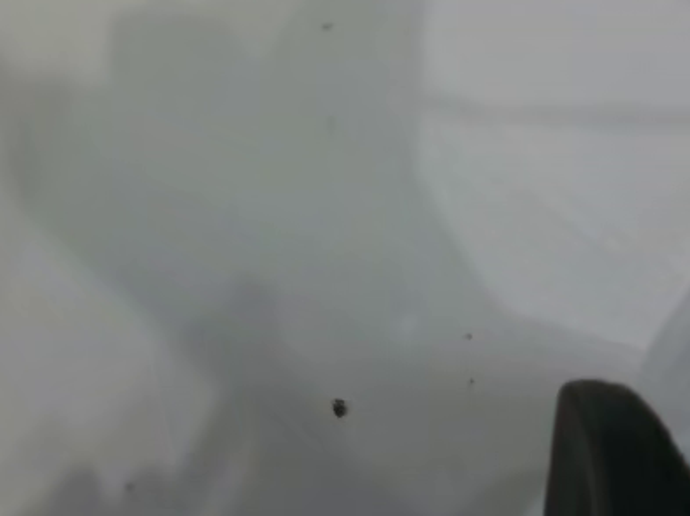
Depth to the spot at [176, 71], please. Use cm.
30.6 cm
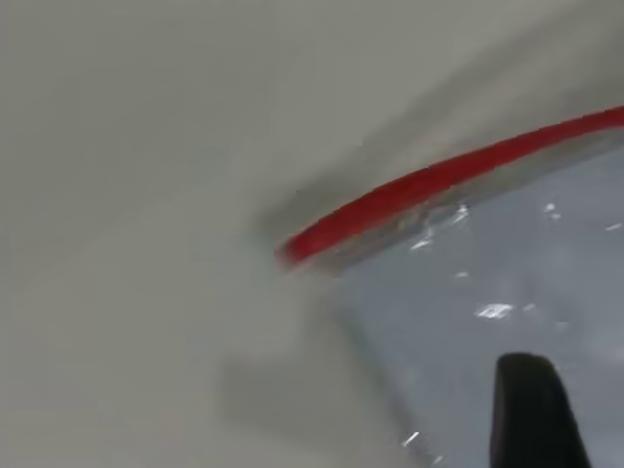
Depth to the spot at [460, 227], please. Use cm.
32.8 cm
